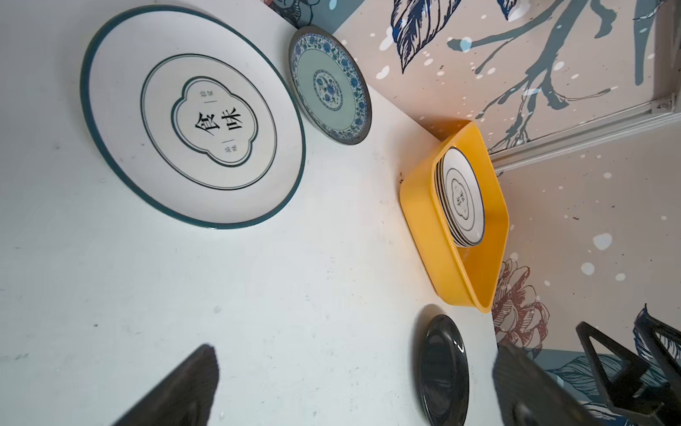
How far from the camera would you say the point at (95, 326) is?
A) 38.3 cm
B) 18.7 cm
B)
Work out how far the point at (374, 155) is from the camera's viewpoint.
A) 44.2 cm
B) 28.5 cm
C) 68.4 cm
A)
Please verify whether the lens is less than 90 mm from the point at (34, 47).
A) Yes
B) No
B)
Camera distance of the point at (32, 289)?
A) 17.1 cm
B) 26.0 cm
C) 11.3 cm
A)
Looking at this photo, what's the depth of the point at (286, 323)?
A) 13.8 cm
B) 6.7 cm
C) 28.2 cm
C)
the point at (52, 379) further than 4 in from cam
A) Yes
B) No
A)
